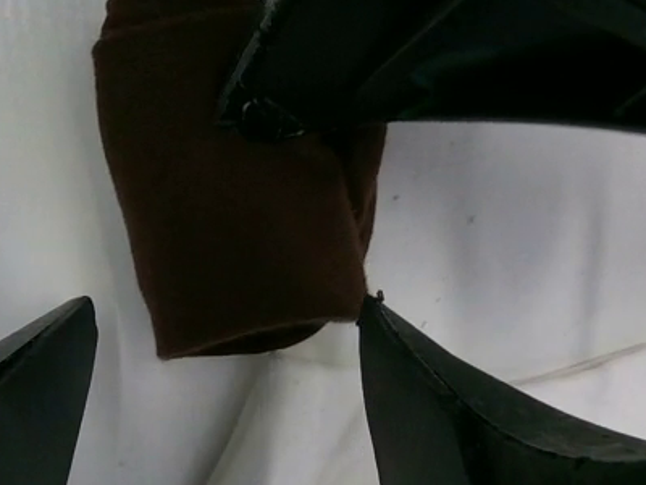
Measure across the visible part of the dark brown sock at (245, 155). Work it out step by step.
Real span ~ 5.8 cm
Edge pixels: (116, 189), (338, 132)
Apparent span = sqrt((338 - 116)**2 + (189 - 132)**2) = 229 px
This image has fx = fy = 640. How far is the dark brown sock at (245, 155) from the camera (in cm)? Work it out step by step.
Depth = focal length * real span / apparent span = 640 * 5.8 / 229 = 16.2 cm
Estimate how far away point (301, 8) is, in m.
0.112
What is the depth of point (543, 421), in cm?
7.9
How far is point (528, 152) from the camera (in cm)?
22.1
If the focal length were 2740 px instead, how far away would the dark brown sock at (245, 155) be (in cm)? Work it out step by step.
Depth = focal length * real span / apparent span = 2740 * 5.8 / 229 = 69.4 cm
